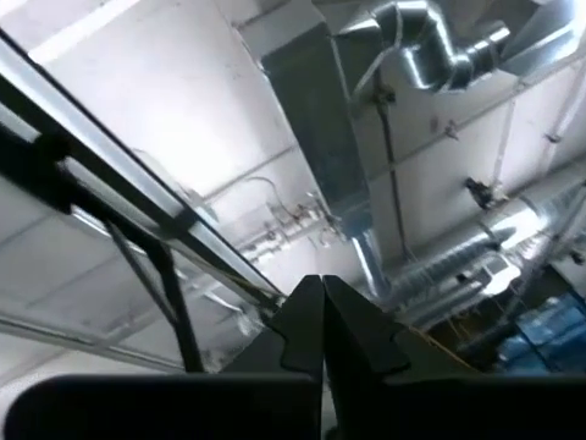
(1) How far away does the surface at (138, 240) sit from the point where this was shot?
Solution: 3.3 feet
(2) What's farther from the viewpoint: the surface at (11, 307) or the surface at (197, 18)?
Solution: the surface at (11, 307)
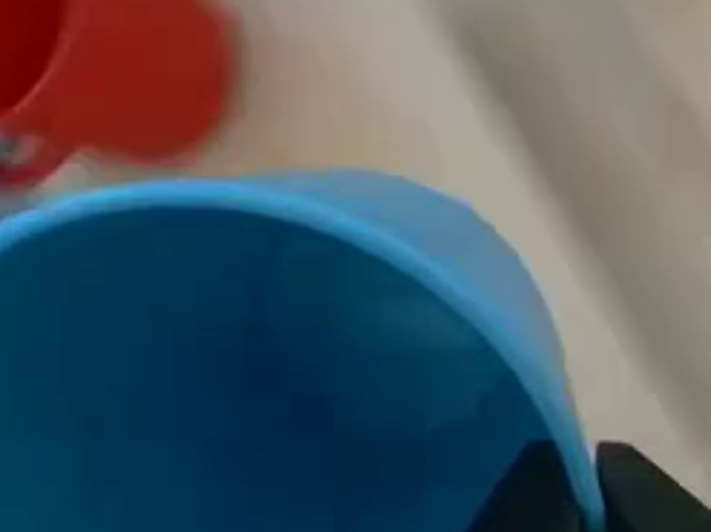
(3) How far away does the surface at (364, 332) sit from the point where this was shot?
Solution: 0.6 feet
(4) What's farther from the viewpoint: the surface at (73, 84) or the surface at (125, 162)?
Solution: the surface at (125, 162)
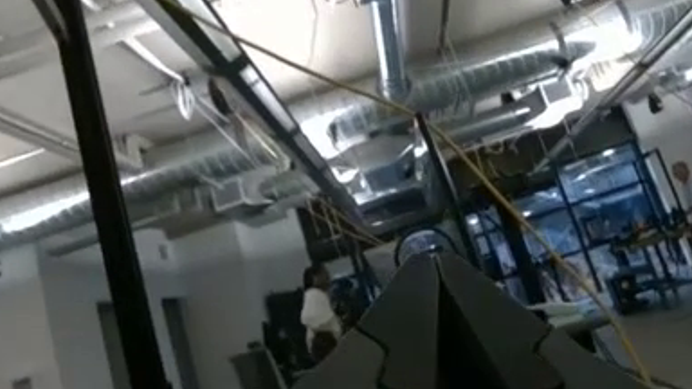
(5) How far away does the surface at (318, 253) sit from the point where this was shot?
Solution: 18.4 feet
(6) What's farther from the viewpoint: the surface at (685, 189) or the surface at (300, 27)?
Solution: the surface at (685, 189)
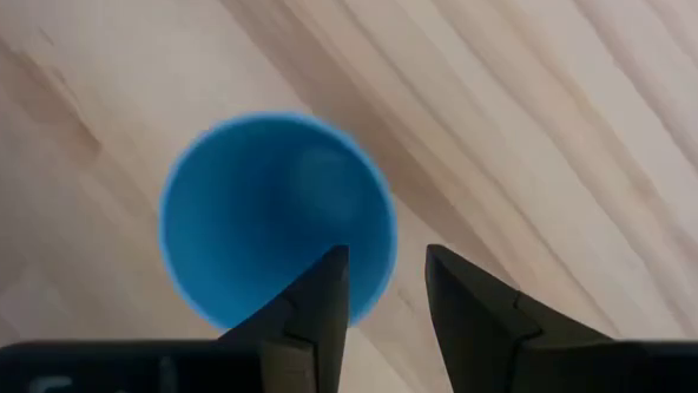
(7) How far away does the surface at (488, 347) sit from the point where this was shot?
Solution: 0.2 feet
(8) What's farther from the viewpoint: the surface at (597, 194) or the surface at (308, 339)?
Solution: the surface at (597, 194)
